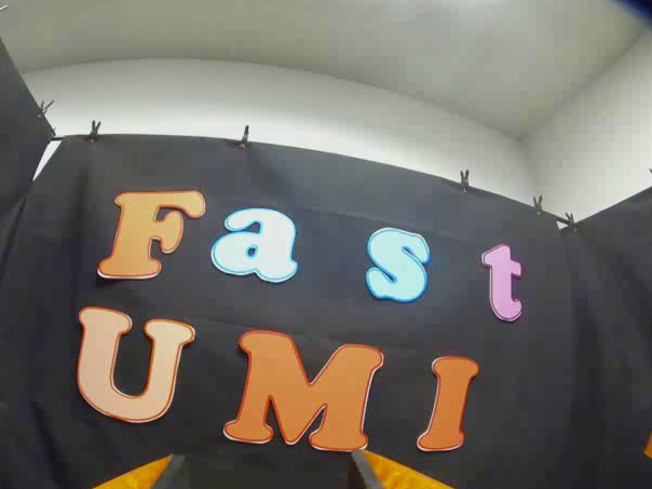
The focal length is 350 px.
Question: What's the z-distance of point [450, 369] from the camera?
A. 0.42 meters
B. 0.84 meters
Answer: B

Question: From the viewpoint of this shot, is point [391, 78] under 1 meter away?
A. No
B. Yes
Answer: A

Question: Report the depth value at point [483, 82].
A. 2.15 meters
B. 0.96 meters
C. 1.43 meters
D. 0.64 meters
Answer: A

Question: Where along the depth axis is point [443, 165], counting from the camera?
A. 2.31 meters
B. 0.80 meters
C. 1.36 meters
Answer: A

Question: Of the two, point [410, 235] and point [234, 368], which is closest to the camera?
A. point [234, 368]
B. point [410, 235]
Answer: A

Question: What is the distance between the camera and point [271, 112]?
A. 2.14 meters
B. 5.57 meters
C. 3.46 meters
D. 8.99 meters
Answer: A

